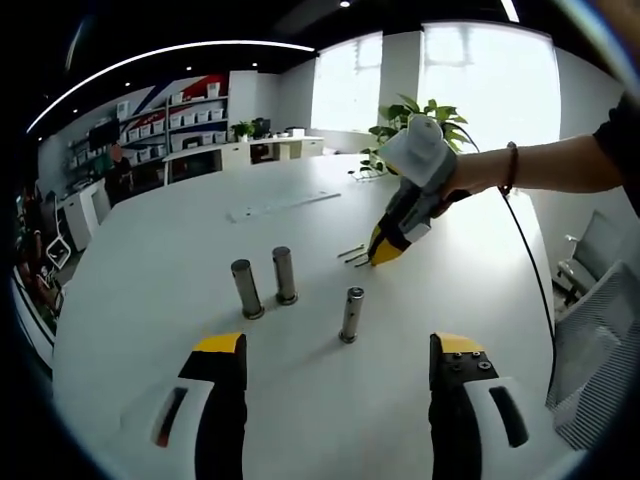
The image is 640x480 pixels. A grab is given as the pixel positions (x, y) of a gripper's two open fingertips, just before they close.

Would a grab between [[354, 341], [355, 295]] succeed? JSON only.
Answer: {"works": true}

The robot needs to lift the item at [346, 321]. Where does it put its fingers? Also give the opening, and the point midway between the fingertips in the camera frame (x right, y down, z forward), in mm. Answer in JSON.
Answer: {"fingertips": [[325, 316], [376, 315]], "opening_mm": 46, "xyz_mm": [17, 65, 181]}

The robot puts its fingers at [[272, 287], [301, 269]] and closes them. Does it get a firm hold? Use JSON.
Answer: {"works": true}

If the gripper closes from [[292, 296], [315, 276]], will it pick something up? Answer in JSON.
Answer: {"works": false, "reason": "misses"}

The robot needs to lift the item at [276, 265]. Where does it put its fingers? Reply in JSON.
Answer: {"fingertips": [[264, 277], [302, 274]]}

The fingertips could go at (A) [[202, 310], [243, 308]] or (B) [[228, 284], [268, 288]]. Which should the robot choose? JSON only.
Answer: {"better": "B", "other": "misses"}

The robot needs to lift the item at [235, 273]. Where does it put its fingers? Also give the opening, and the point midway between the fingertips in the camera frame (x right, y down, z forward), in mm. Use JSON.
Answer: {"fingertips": [[227, 293], [265, 284]], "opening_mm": 42, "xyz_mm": [-87, 46, 199]}

